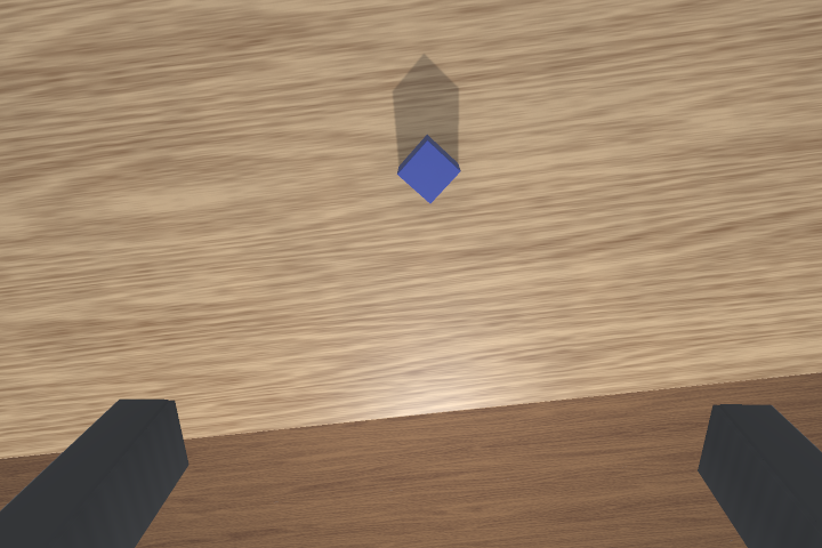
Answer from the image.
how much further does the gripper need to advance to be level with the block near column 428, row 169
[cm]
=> Approximately 28.5 cm.
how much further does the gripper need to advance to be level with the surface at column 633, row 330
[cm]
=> Approximately 32.6 cm.
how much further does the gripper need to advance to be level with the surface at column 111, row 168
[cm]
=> Approximately 30.9 cm.
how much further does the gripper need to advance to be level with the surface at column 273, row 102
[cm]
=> Approximately 31.2 cm.
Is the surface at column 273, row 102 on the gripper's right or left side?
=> Looks like left.
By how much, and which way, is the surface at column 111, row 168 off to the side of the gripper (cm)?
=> Close to 24.7 cm to the left.
